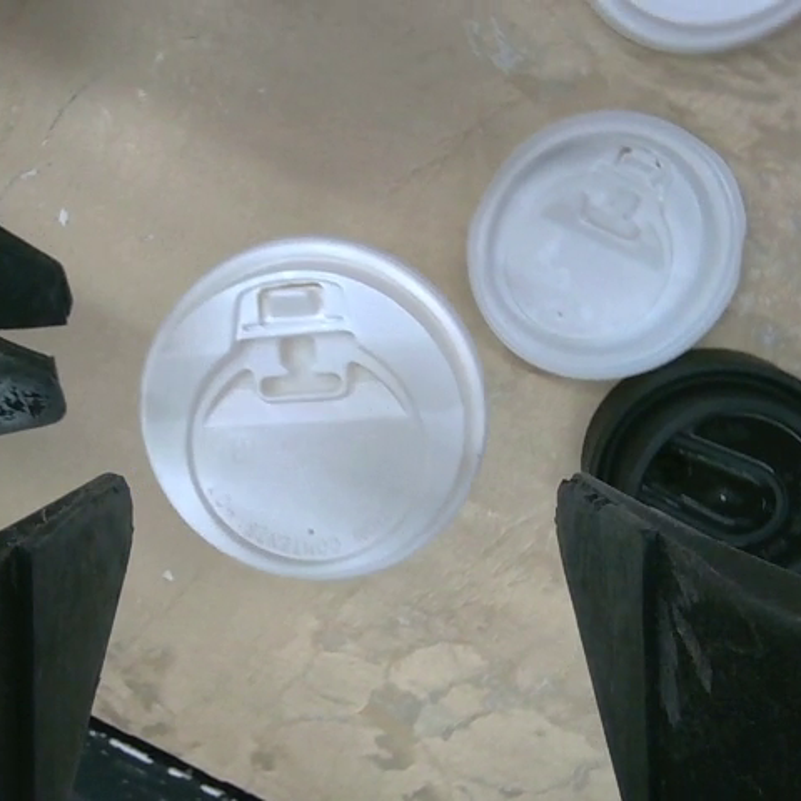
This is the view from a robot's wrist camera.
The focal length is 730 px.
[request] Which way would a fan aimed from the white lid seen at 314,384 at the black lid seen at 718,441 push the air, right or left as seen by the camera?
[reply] Right.
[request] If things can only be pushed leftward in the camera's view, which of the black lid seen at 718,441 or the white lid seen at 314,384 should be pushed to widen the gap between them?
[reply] The white lid.
